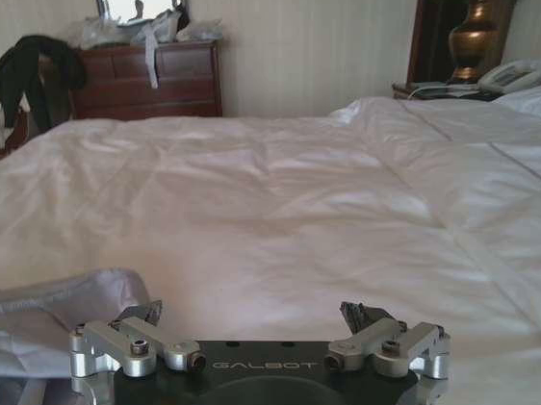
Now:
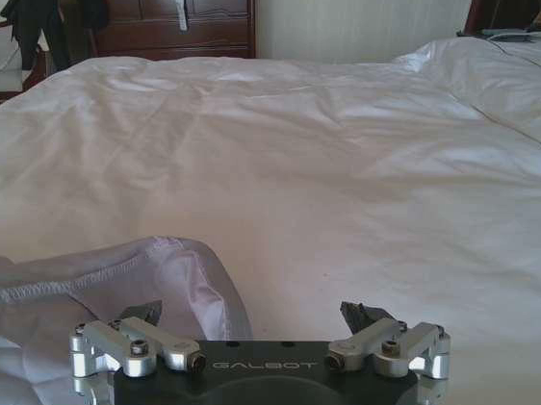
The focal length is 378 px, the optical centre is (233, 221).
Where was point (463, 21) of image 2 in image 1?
[405, 74]
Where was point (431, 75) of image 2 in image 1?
[355, 128]
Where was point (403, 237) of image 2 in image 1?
[283, 261]
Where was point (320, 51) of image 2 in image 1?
[281, 101]
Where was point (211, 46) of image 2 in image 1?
[181, 101]
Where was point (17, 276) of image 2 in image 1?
[7, 296]
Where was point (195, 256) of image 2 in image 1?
[126, 279]
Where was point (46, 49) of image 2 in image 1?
[28, 110]
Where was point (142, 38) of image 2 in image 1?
[117, 96]
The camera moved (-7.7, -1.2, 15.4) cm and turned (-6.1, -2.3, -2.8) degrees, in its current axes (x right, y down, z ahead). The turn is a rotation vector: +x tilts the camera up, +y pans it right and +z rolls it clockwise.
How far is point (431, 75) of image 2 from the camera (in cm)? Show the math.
In image 1: (355, 128)
Lens distortion: small
With the camera's turn undone = (355, 128) rotated by (6.1, 2.3, 2.8) degrees = (382, 89)
Disparity in x = 382 - 431 = -49 px
Pixels from centre = 382 - 233 = 149 px
Depth = (focal length · move right - pixels from centre · move ahead) / disparity = (378 · (-7.7) - 149 · 15.4) / (-49) = (-2910.6 - 2294.6) / (-49) = -5205.2 / (-49) = 106.2 cm
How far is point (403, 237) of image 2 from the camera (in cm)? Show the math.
In image 1: (283, 261)
Lens distortion: small
With the camera's turn undone = (283, 261) rotated by (6.1, 2.3, 2.8) degrees = (297, 223)
Disparity in x = 297 - 403 = -106 px
Pixels from centre = 297 - 233 = 64 px
Depth = (focal length · move right - pixels from centre · move ahead) / disparity = (378 · (-7.7) - 64 · 15.4) / (-106) = (-2910.6 - 985.6) / (-106) = -3896.2 / (-106) = 36.8 cm
